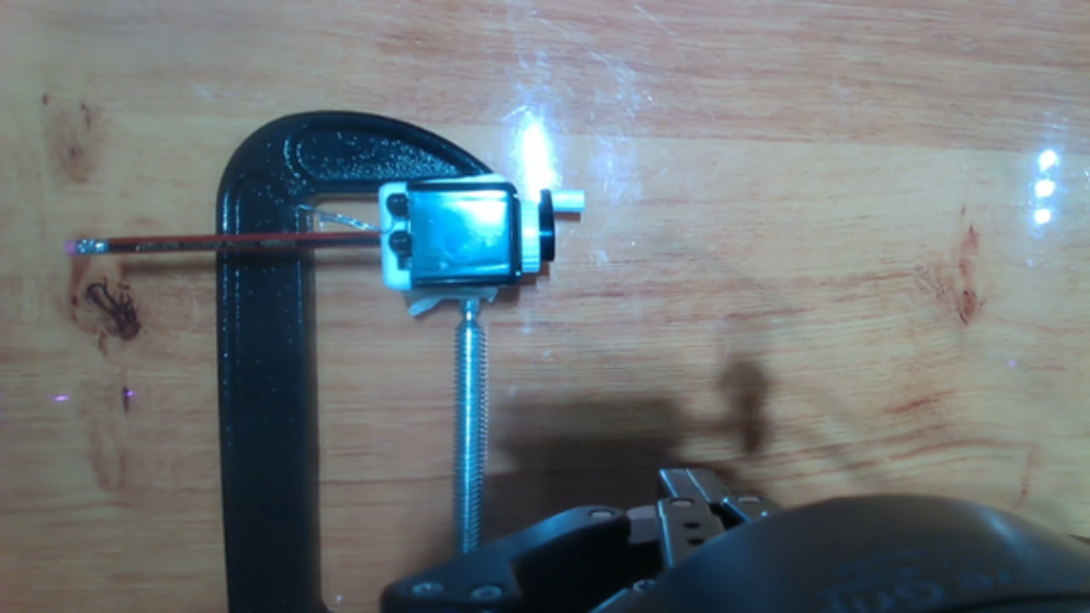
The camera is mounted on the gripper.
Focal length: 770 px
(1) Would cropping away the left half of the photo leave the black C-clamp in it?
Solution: no
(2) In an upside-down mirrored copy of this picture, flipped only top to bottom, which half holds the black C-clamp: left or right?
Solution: left
